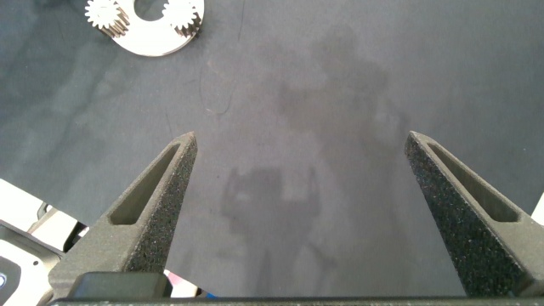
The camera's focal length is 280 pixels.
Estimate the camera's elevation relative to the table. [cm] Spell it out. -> thirty-eight centimetres
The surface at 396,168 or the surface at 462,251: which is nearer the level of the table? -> the surface at 396,168
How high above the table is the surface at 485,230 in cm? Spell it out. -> thirty centimetres
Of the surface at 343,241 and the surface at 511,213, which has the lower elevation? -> the surface at 343,241
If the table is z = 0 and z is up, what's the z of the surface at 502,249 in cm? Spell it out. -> thirty-one centimetres
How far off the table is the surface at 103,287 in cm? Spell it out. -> thirty-one centimetres
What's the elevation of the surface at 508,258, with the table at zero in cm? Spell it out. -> thirty-one centimetres
